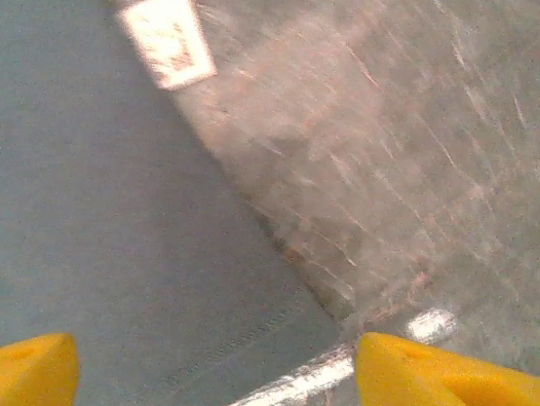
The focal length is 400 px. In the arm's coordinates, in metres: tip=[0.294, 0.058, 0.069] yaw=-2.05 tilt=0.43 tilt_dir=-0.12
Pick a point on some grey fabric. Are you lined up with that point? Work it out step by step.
Grey fabric: pixel (54, 200)
Where the gripper would land: (239, 290)
Offset right in the picture ≈ -0.070 m
Offset up in the picture ≈ 0.032 m
Picture right, in the arm's axes = (cos(yaw), sin(yaw)) = (cos(-2.05), sin(-2.05)) = (-0.461, -0.887)
Picture up, in the arm's axes = (-sin(yaw), cos(yaw)) = (0.887, -0.461)
Move = offset right * picture right + offset up * picture up = -0.070 * (-0.461, -0.887) + 0.032 * (0.887, -0.461) = (0.061, 0.047) m
New position = tip + move = (0.294, 0.058) + (0.061, 0.047) = (0.355, 0.105) m
Length of the move = sqrt(0.061^2 + 0.047^2) = 0.077 m
Lined up (within 0.02 m)? 0.077 >= 0.02, so no
